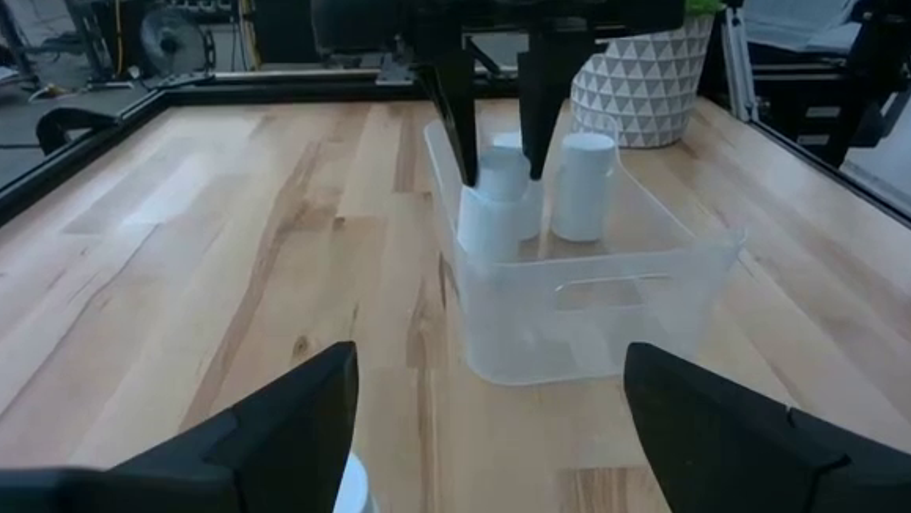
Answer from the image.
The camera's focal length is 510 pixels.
What movement along the gripper's own three axes takes its tips to the bottle at (589,147)? In m, please. No need to be exact. Answer in JSON. Use signs: + is left and down and forward.
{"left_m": -0.09, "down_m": -0.02, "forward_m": 0.27}

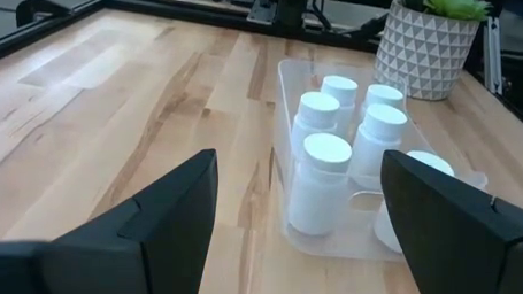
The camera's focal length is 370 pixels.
What movement along the gripper's own three axes takes its tips to the bottle at (318,190)? In m, please. No need to be exact. Answer in JSON. Use signs: + is left and down and forward.
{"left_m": -0.03, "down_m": 0.09, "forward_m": 0.13}

